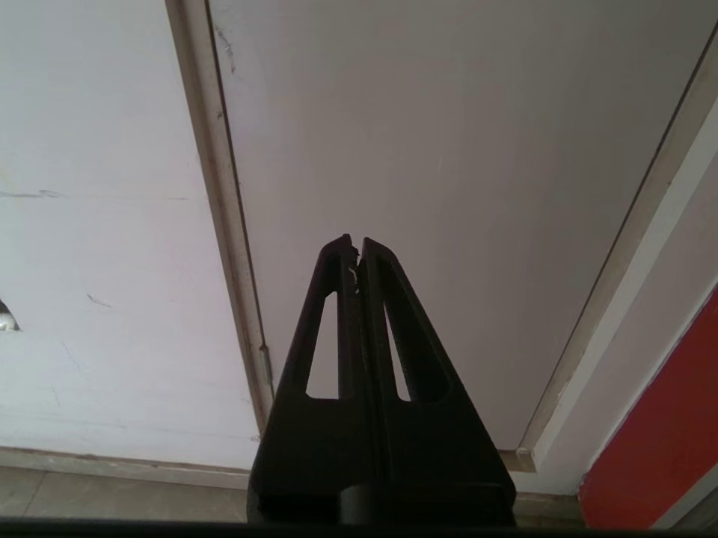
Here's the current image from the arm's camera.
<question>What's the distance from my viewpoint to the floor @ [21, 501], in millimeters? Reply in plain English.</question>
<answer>From where the picture was taken, the floor @ [21, 501] is about 1096 mm away.</answer>
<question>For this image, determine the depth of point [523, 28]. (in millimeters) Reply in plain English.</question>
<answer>In this image, the depth of point [523, 28] is roughly 509 mm.</answer>
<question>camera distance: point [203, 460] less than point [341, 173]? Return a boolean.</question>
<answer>False</answer>
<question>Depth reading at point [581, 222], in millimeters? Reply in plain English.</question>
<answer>Looking through the camera, point [581, 222] is about 657 mm away.</answer>
